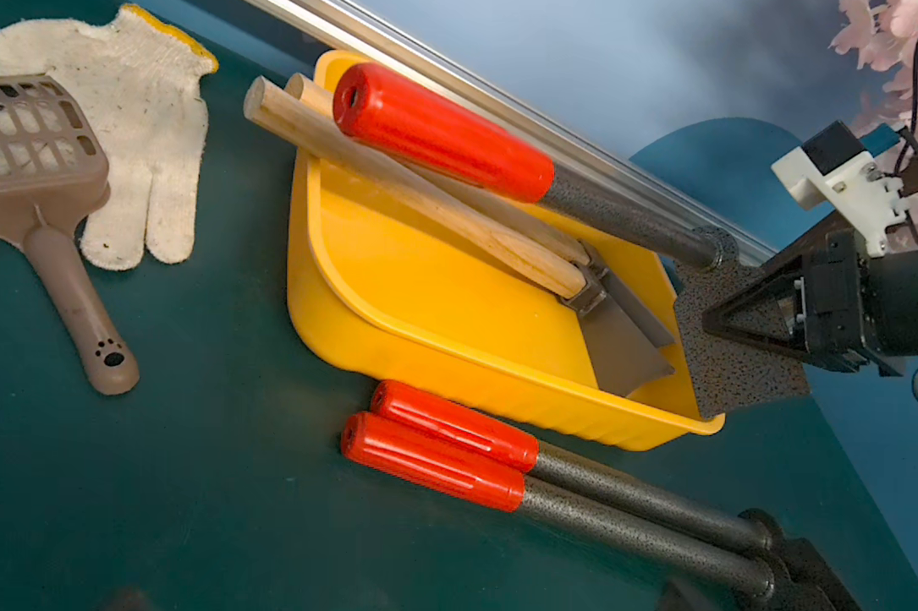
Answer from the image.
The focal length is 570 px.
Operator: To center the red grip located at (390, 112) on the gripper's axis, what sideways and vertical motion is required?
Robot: left: 0.004 metres; up: 0.031 metres
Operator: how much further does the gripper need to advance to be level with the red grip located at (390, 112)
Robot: 0.204 metres
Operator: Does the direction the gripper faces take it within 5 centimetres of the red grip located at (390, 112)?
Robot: yep
